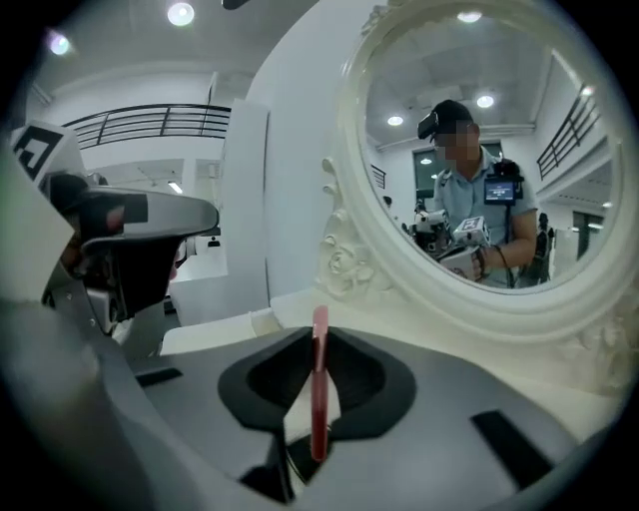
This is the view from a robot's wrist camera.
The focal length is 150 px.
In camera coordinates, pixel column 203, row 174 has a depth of 85 in.
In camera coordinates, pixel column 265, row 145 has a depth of 30 in.
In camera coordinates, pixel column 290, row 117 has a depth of 20 in.
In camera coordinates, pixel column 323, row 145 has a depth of 15 in.
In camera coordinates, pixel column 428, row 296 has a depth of 6 in.
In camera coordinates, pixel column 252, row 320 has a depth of 11 in.
